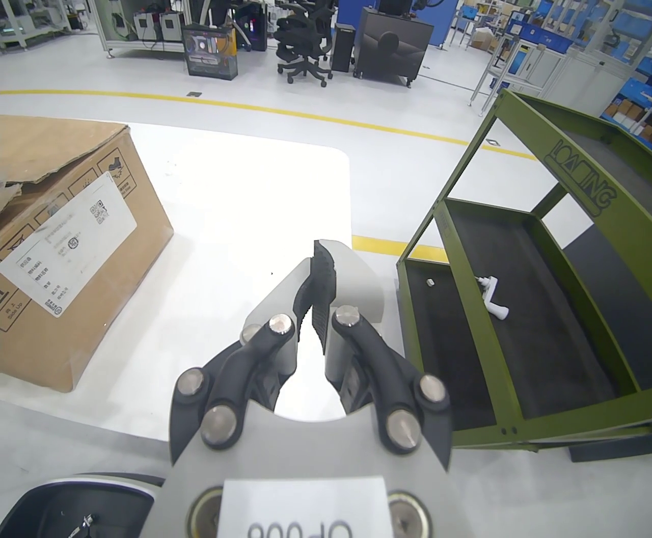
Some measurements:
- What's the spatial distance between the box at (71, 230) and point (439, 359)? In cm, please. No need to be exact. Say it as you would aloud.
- Ninety-three centimetres.
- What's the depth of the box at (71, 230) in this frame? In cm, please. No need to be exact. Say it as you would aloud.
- Twenty-one centimetres.
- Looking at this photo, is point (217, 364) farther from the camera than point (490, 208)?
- No.
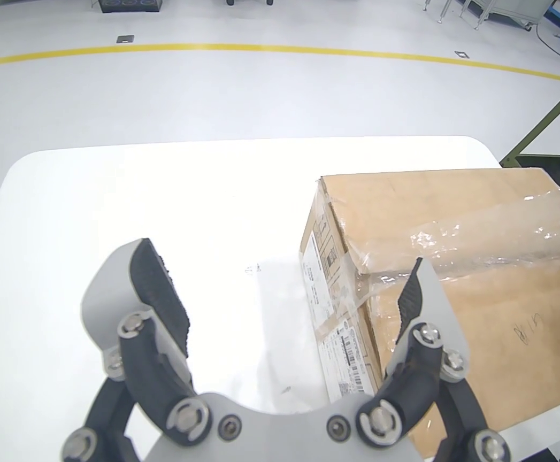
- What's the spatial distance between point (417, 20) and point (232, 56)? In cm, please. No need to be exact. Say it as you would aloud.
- Two hundred twenty-seven centimetres.
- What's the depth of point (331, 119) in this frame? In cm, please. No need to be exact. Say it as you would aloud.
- One hundred sixty-one centimetres.
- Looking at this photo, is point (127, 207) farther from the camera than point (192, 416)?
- Yes.
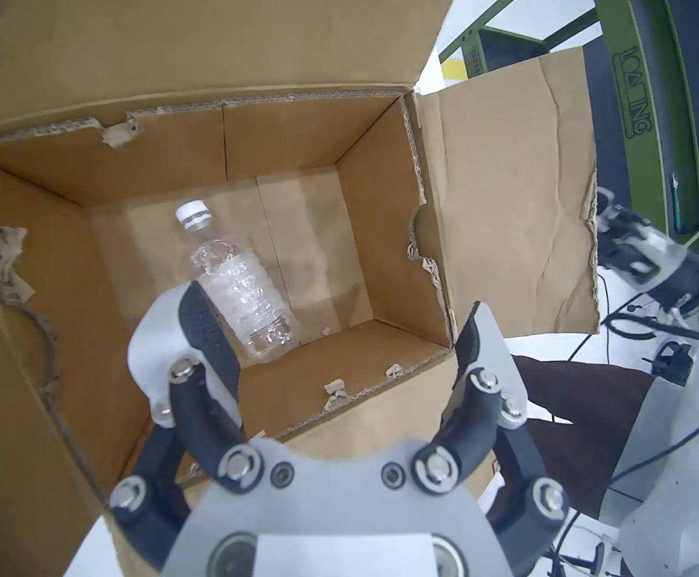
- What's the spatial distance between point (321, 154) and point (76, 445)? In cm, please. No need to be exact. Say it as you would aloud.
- Thirty-three centimetres.
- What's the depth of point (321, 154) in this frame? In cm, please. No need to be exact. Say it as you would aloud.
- Thirty centimetres.
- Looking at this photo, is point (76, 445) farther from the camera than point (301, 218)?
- No.
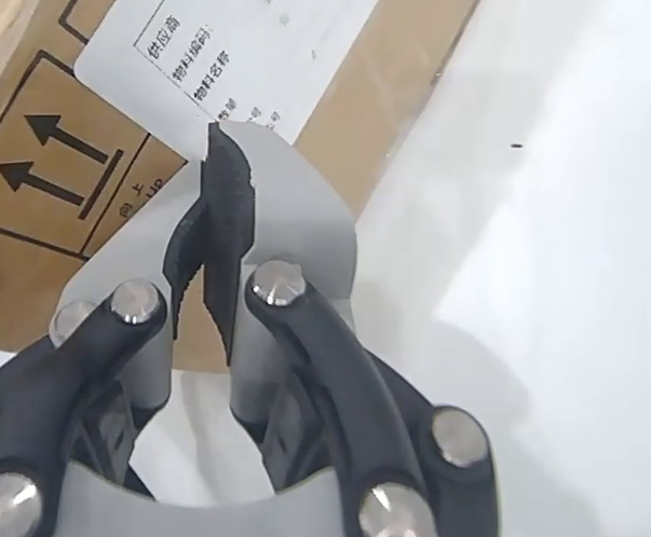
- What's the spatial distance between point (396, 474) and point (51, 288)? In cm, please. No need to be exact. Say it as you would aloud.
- Eight centimetres.
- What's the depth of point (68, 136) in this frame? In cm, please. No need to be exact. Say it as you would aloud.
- Nine centimetres.
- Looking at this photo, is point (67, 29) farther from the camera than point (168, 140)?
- No.
